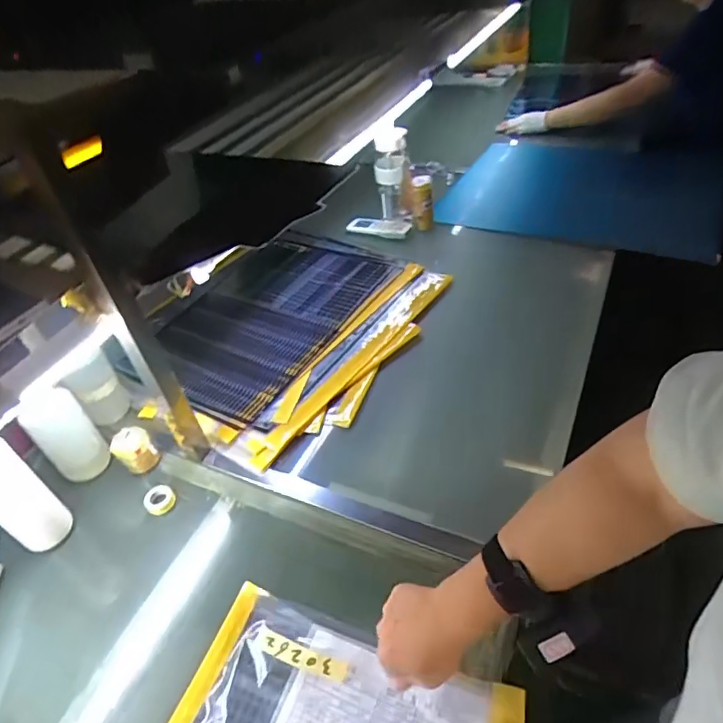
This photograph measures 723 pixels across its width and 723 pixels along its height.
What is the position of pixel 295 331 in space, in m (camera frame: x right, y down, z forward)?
(-0.128, -0.058, 1.005)

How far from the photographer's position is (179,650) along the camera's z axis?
603mm

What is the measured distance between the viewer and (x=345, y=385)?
87.0 centimetres

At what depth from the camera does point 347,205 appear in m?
1.259

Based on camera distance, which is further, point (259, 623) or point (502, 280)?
point (502, 280)

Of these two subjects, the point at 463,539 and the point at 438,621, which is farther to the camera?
the point at 463,539

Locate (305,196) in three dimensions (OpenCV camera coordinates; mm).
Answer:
(-93, -277, 876)

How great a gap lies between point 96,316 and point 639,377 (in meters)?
0.822

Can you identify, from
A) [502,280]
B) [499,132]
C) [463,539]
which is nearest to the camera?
[463,539]

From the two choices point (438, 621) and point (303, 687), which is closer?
point (438, 621)

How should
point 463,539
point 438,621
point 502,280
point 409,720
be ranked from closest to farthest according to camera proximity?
point 438,621 → point 409,720 → point 463,539 → point 502,280

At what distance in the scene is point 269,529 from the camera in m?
0.695

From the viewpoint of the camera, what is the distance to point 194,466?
788 mm

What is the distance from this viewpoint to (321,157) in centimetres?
108.1

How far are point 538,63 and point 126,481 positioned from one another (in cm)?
239.3

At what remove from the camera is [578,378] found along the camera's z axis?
114.5 cm

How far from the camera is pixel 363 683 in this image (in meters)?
0.546

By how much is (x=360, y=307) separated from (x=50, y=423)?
563mm

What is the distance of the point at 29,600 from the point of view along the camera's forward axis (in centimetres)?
67.7

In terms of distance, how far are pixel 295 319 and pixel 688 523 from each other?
778 mm

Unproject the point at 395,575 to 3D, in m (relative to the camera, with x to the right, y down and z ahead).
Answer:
(0.041, 0.261, 0.638)

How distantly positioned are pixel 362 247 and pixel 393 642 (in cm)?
92.3

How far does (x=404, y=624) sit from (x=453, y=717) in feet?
0.420
